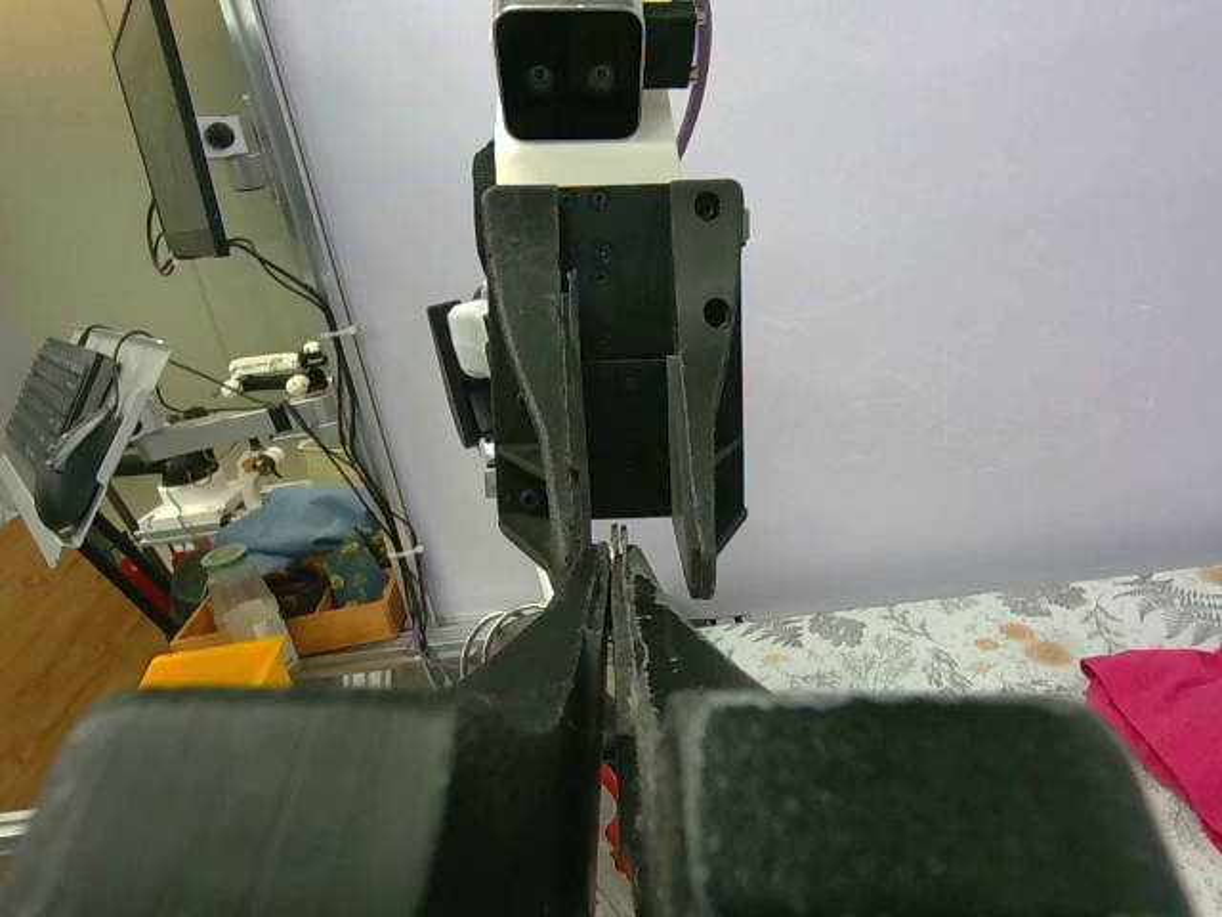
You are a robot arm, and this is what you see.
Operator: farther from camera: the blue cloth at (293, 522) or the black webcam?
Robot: The blue cloth is deeper.
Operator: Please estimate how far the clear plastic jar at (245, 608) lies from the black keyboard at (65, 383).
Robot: Close to 284 mm.
